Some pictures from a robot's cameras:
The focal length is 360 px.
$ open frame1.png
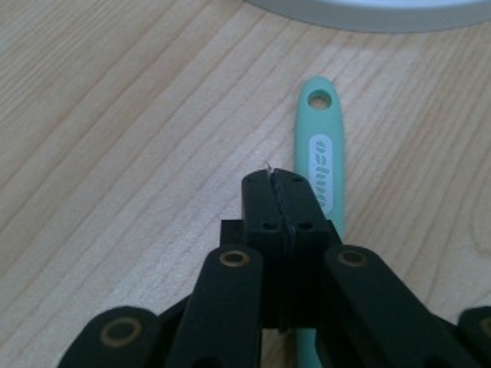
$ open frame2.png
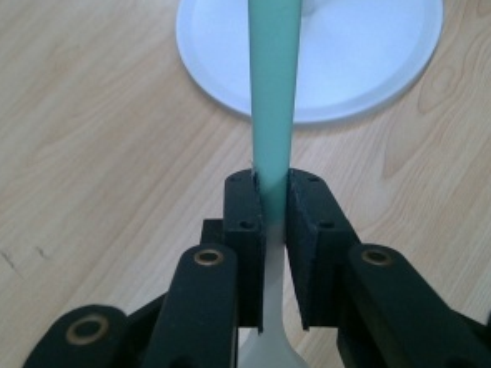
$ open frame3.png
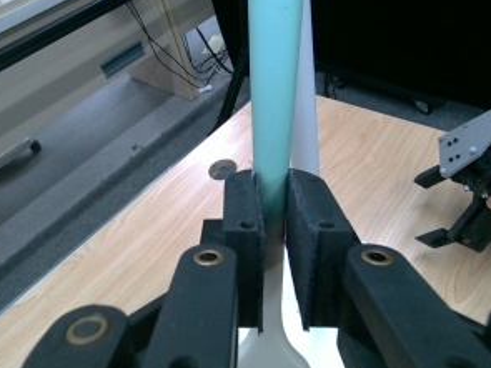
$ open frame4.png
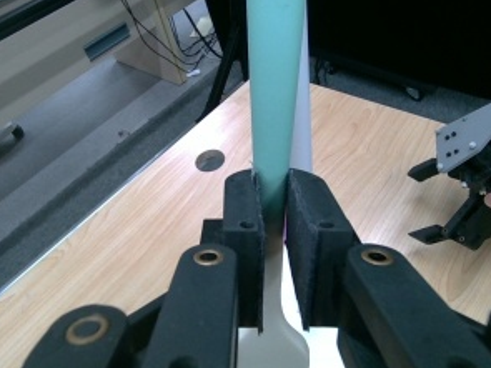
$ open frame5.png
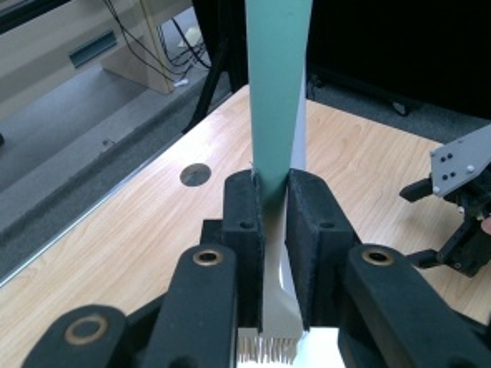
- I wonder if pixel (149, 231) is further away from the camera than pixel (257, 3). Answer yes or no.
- Yes.
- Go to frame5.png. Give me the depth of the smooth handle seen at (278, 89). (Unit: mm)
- 84mm.
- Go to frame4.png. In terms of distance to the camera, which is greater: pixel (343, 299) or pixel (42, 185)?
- Pixel (42, 185).
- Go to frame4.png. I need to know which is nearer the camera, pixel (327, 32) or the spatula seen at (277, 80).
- The spatula seen at (277, 80).
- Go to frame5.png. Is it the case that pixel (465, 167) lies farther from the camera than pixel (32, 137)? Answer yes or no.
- No.
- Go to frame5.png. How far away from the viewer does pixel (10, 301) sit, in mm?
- 456mm.
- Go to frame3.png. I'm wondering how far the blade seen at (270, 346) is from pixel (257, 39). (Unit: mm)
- 125mm.
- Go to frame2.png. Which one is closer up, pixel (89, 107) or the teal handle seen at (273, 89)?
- The teal handle seen at (273, 89).
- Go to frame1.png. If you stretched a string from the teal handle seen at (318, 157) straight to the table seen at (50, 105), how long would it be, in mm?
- 95mm.
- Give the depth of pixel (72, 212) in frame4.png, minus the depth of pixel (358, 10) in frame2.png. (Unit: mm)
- 1065mm.
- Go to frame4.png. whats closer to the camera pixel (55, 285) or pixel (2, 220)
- Pixel (55, 285).
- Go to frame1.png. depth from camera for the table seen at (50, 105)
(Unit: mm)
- 125mm.
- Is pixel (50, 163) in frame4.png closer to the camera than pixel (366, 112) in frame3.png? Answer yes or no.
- No.
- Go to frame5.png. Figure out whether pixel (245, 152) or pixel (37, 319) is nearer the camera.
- Pixel (37, 319).
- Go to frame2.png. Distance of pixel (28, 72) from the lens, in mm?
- 318mm.
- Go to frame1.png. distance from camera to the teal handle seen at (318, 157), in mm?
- 106mm.
